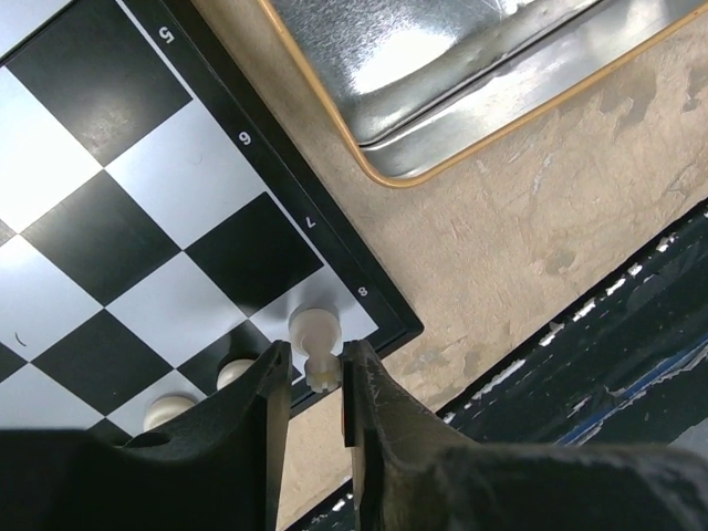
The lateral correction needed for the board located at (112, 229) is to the left.
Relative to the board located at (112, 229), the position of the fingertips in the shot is lower.
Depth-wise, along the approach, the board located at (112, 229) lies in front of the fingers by 2.0 cm.
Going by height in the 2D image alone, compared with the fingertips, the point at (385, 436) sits lower.
